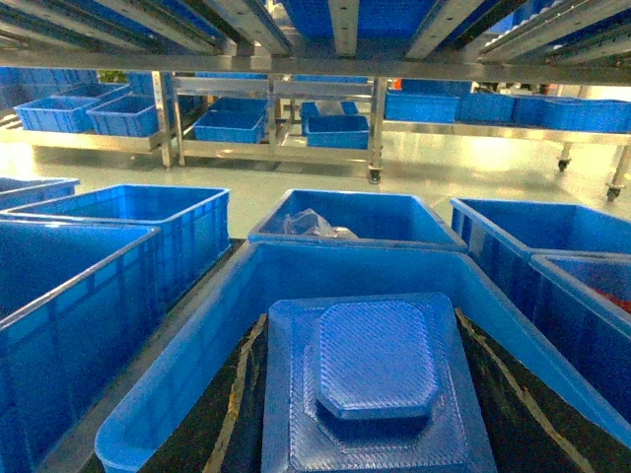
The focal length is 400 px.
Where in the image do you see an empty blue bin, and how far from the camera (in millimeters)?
(173, 388), 293 millimeters

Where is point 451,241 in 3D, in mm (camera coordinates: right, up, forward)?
(212, 6, 664)

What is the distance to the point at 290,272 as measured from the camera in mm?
619

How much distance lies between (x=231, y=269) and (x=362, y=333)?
1.408ft

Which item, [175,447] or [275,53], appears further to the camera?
[275,53]

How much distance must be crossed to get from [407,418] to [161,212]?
1.113 metres

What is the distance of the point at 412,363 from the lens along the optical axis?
7.5 centimetres

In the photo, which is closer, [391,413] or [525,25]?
[391,413]

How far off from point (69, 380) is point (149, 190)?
2.425 ft

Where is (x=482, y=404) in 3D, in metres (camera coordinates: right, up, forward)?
(0.030, -0.030, 0.076)

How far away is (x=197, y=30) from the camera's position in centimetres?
77.2

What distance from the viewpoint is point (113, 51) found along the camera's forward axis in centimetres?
92.1

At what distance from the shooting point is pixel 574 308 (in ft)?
1.557

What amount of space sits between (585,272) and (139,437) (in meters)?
0.608

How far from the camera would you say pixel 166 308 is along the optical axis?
2.299 ft

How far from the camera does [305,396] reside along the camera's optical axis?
0.072 m

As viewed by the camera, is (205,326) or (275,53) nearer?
(205,326)

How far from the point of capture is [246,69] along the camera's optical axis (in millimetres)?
881
